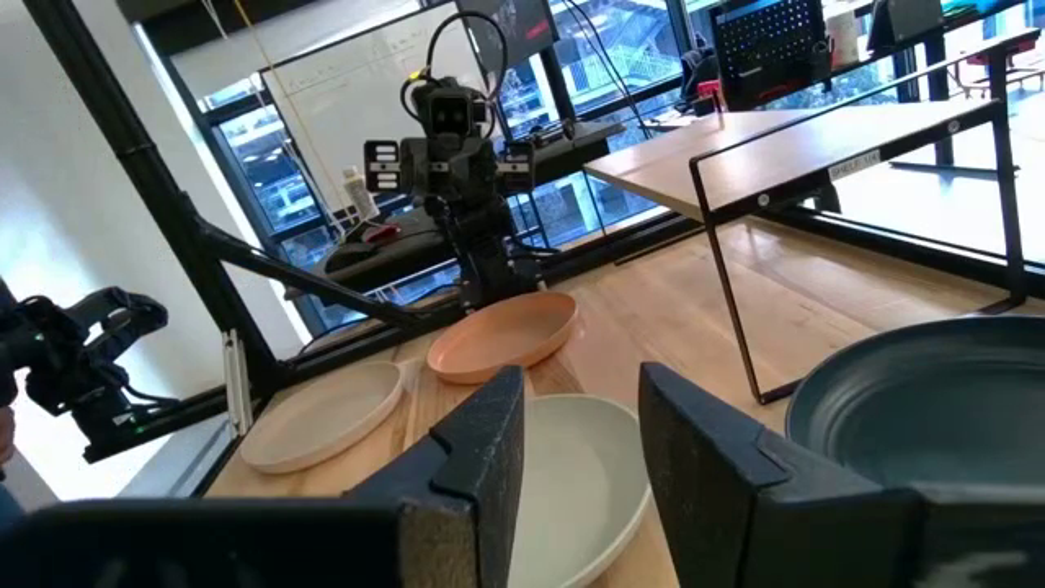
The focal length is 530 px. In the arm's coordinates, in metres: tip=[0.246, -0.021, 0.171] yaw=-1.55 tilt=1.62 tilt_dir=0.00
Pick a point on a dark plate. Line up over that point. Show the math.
Dark plate: pixel (920, 407)
Where the gripper would land: below the picture
Error right in the picture ≈ 0.172 m
Error up in the picture ≈ 0.176 m
Picture right, in the arm's axes = (cos(yaw), sin(yaw)) = (cos(-1.55), sin(-1.55)) = (0.021, -1.000)
Picture up, in the arm's axes = (-sin(yaw), cos(yaw)) = (1.000, 0.021)
Move = error right × picture right + error up × picture up = 0.172 × (0.021, -1.000) + 0.176 × (1.000, 0.021) = (0.180, -0.168) m
New position = tip + move = (0.246, -0.021) + (0.180, -0.168) = (0.426, -0.189) m
Distance to move = √(0.180² + (-0.168)²) = 0.246 m
Lined up already (within 0.02 m)? 0.246 ≥ 0.02, so no
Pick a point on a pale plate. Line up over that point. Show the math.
Pale plate: pixel (585, 482)
Where the gripper would land: below the picture
Error right in the picture ≈ -0.036 m
Error up in the picture ≈ 0.210 m
Picture right, in the arm's axes = (cos(yaw), sin(yaw)) = (cos(-1.55), sin(-1.55)) = (0.021, -1.000)
Picture up, in the arm's axes = (-sin(yaw), cos(yaw)) = (1.000, 0.021)
Move = error right × picture right + error up × picture up = -0.036 × (0.021, -1.000) + 0.210 × (1.000, 0.021) = (0.209, 0.040) m
New position = tip + move = (0.246, -0.021) + (0.209, 0.040) = (0.455, 0.019) m
Distance to move = √(0.209² + 0.040²) = 0.213 m
Lined up already (within 0.02 m)? 0.213 ≥ 0.02, so no
